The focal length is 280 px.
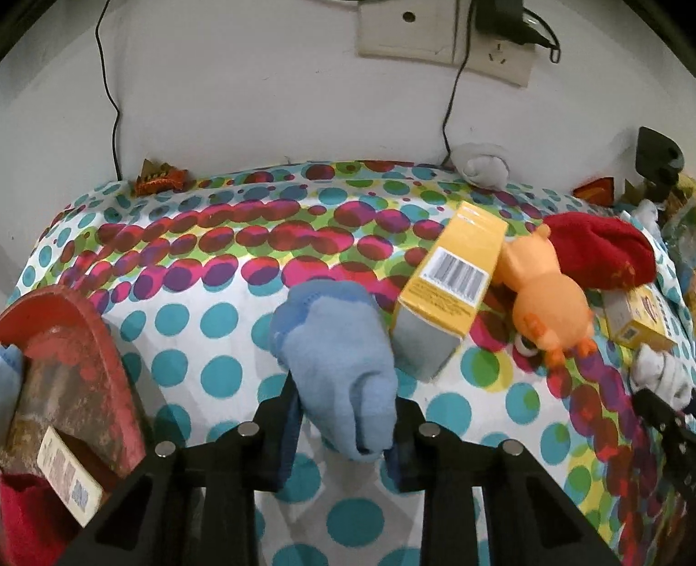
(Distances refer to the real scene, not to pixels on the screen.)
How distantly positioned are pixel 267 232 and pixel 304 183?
0.234 feet

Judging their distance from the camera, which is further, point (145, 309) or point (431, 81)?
point (431, 81)

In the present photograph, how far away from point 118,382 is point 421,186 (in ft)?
0.875

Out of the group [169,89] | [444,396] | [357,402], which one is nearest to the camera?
[357,402]

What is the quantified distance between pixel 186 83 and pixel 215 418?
28.4 centimetres

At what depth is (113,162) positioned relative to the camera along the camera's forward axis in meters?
0.230

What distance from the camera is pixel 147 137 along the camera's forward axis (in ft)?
0.722

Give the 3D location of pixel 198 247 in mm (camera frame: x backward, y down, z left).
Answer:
(-192, -28, 113)

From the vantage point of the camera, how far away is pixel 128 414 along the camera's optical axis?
7.7 centimetres

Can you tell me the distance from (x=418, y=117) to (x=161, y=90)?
10.15 inches

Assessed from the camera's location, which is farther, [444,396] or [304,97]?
[304,97]

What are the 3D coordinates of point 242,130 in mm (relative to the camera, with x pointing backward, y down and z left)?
(-237, -154, 103)

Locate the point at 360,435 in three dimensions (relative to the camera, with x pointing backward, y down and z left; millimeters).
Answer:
(-74, 44, -4)

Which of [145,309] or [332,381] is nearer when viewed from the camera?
[332,381]

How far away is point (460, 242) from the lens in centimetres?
12.2

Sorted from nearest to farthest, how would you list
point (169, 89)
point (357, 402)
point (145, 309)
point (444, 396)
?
point (357, 402), point (444, 396), point (145, 309), point (169, 89)

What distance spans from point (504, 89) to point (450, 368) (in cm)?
26.6

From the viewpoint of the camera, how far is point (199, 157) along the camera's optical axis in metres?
0.253

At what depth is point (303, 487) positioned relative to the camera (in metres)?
0.097

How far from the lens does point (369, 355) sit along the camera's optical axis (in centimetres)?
8.2

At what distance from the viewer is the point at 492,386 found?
0.128 m

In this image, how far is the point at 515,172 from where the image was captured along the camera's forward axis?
0.269 m

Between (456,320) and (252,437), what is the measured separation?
0.078 meters
